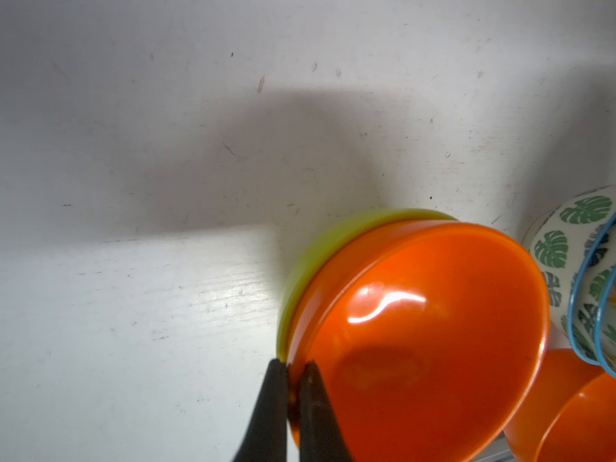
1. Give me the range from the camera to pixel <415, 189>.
17.1 centimetres.
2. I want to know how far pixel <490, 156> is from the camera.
18.0 centimetres.
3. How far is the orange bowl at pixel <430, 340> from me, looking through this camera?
14.0 centimetres.
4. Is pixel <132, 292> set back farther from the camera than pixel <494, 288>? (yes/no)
Yes.
